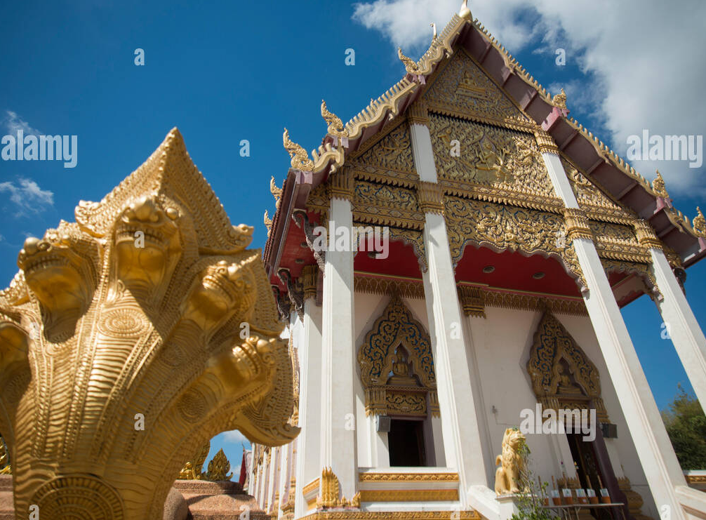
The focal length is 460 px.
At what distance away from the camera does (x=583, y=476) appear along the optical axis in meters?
7.37

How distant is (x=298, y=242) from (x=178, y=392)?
5.56 meters

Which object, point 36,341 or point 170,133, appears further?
point 170,133

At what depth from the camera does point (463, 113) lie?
26.1 feet

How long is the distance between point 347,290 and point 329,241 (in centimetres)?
70

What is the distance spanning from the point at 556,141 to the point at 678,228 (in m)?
2.45

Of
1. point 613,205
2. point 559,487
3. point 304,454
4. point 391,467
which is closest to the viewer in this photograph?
point 391,467

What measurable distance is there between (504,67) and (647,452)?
6629 mm

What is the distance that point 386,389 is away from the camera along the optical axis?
6.79 metres

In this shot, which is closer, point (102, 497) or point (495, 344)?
point (102, 497)

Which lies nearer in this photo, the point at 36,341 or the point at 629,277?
the point at 36,341

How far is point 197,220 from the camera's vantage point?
150 centimetres

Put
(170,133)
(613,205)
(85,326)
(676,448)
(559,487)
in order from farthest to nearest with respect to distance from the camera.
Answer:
(676,448), (613,205), (559,487), (170,133), (85,326)

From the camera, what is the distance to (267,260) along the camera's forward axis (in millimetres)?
7629

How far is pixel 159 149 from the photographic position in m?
1.43

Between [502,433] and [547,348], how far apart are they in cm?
197

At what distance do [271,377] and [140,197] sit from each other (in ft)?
2.01

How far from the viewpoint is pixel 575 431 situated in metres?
7.72

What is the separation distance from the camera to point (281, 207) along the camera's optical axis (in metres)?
6.57

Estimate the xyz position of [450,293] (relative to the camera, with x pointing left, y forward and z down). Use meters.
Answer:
(-1.19, 5.60, 0.41)

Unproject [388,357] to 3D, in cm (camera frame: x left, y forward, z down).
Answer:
(-55, 705, 151)

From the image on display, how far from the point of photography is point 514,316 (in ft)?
27.7

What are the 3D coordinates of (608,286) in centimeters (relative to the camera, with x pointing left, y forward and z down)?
(-370, 667, 39)
